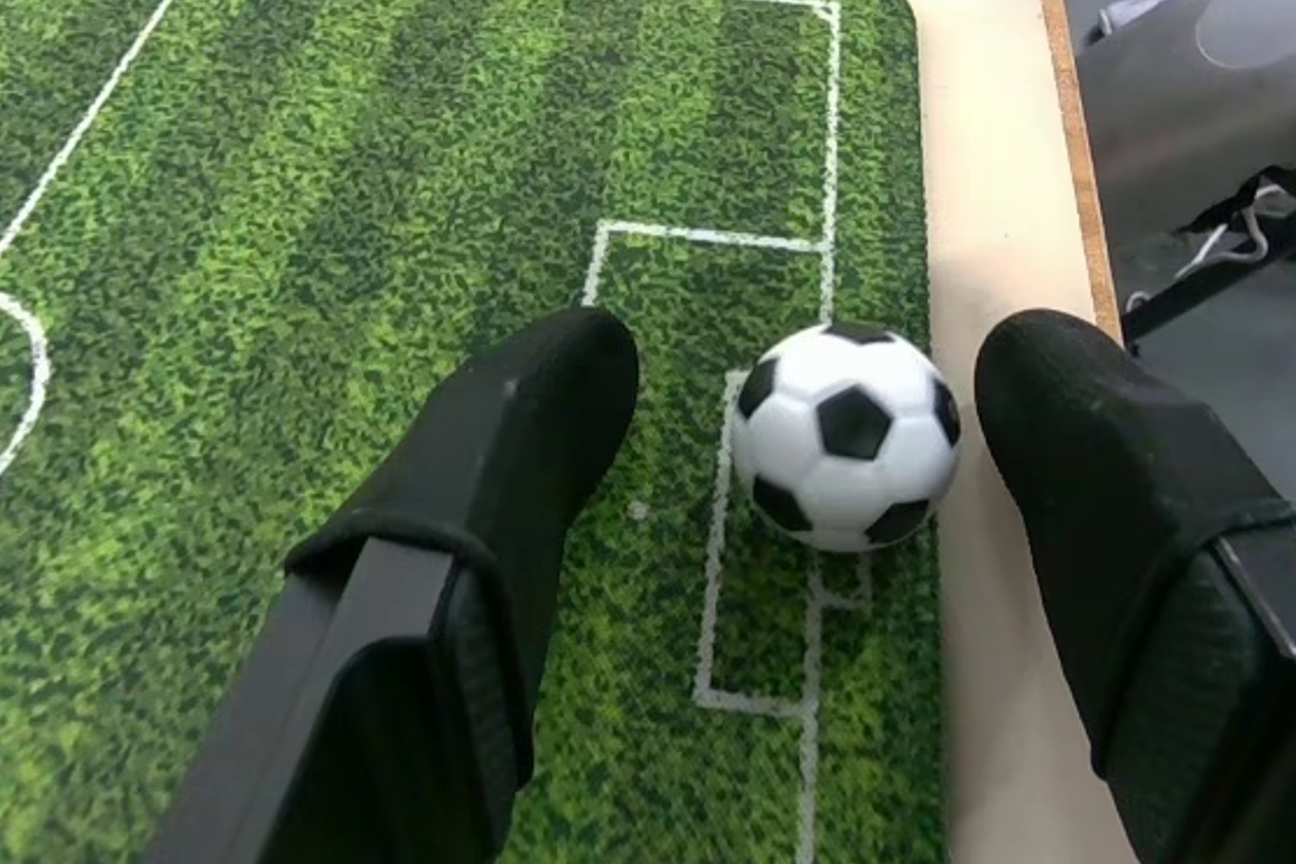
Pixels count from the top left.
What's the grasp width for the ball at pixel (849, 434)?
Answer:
1.0 in
